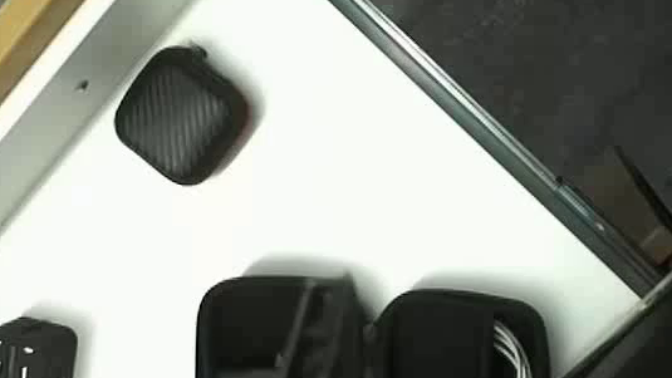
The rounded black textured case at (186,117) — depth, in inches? Depth: 22.9 inches.
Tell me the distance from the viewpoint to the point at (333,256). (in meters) Approximately 0.596 meters.
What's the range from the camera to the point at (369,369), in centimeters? I'd estimate 57.4 centimeters.
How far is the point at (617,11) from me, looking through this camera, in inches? I'd say 47.6 inches.
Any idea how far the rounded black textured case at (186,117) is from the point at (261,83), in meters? Around 0.052 meters.
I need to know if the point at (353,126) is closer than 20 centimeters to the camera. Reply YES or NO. NO.
